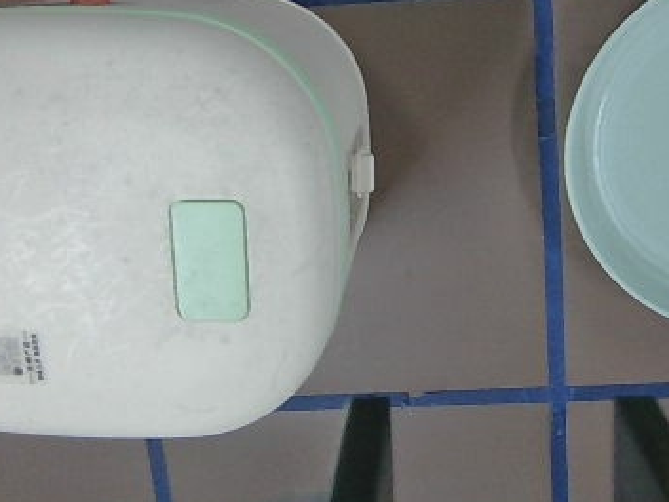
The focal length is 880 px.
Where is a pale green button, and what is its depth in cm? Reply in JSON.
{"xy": [206, 225], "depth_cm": 30.4}
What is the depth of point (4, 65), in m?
0.298
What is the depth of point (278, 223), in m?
0.307
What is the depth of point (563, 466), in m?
0.526
